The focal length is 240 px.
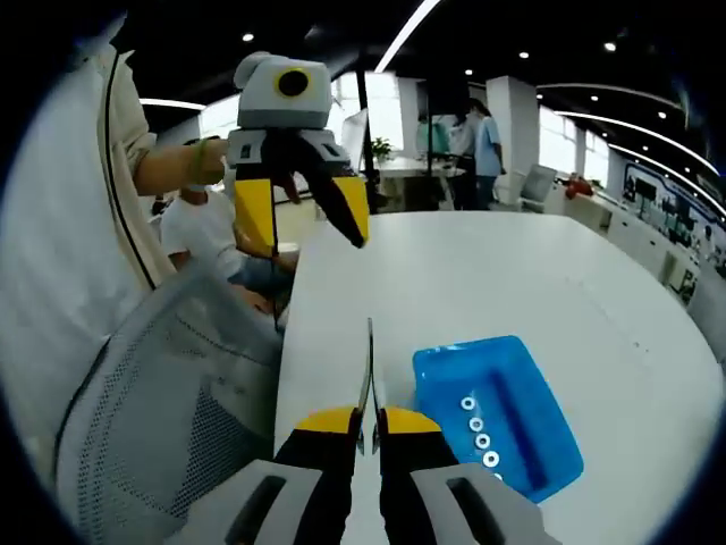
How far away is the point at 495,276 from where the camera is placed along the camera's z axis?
404 mm

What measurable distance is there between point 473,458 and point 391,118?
4.44 meters

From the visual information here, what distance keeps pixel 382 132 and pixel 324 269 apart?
4038 millimetres

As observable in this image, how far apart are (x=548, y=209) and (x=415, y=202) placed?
5.529 feet

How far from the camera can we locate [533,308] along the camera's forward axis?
322 millimetres

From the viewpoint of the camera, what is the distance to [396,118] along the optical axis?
3.33 meters

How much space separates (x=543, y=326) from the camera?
0.29m

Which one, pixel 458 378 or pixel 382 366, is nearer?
pixel 458 378

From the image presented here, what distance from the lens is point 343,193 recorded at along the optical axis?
0.449 feet

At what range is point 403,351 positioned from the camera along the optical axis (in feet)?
0.92

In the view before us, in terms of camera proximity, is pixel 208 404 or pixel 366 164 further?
pixel 366 164

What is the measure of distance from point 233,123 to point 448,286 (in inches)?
179.89

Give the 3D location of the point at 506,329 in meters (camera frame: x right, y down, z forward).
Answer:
(0.198, 0.055, 0.292)

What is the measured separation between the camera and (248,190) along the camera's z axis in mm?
115

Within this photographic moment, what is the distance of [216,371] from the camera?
212mm

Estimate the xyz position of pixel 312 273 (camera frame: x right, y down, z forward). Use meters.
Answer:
(-0.102, -0.033, 0.449)

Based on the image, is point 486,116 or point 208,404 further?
point 486,116
